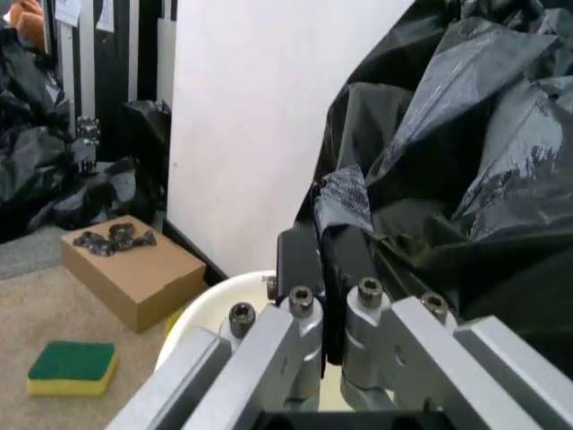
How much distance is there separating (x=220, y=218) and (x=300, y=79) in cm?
32.8

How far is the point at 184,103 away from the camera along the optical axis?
2.552ft

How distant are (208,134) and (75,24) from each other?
62.7 cm

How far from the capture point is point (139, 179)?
0.87 m

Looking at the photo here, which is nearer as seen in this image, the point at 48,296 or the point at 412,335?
the point at 412,335

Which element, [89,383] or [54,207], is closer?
[89,383]

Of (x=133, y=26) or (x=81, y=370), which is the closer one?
(x=81, y=370)

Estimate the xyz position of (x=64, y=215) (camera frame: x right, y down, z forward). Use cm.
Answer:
(-62.7, -0.1, 82.6)

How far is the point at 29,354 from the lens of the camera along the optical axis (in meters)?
0.50

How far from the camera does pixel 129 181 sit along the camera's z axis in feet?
2.79

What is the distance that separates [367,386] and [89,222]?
944mm

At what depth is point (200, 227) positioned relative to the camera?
78.5 centimetres

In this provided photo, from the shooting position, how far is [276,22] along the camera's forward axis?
0.55 meters

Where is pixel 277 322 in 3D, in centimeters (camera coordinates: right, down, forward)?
(-0.1, 2.1, 7.7)

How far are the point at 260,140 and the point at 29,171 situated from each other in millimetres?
691

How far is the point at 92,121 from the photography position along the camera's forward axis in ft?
3.51

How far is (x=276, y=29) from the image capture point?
0.55 metres

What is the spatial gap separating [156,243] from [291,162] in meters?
0.42

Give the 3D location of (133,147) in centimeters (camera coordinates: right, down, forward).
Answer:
(-48.3, -16.7, 93.8)

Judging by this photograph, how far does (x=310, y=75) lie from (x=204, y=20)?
33.5cm

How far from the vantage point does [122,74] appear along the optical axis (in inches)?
42.84

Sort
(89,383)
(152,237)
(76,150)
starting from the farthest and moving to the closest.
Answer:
(76,150) → (152,237) → (89,383)

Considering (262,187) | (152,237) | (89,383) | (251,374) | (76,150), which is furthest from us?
(76,150)
